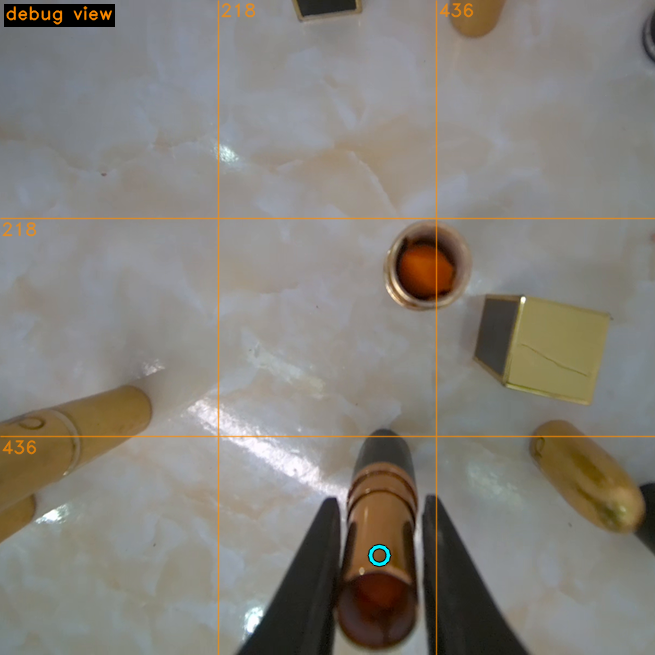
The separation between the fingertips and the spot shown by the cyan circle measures 2.5cm.
